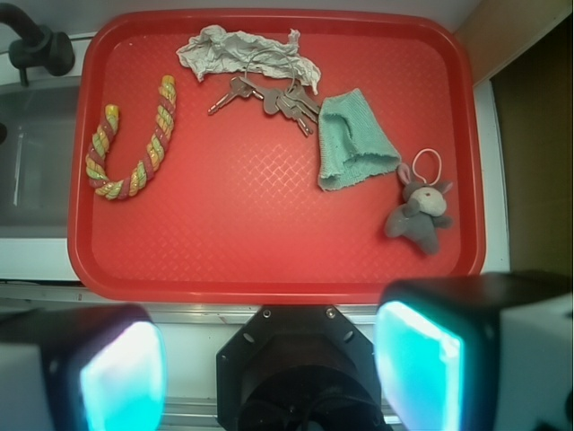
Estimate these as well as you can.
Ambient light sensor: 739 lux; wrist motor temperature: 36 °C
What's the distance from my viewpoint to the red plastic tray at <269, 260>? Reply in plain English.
Along the camera's viewing axis, the red plastic tray at <269, 260> is 29 cm out.
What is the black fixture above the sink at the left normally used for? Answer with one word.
Water
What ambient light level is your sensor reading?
739 lux
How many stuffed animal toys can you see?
Just one
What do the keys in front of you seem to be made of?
Metal
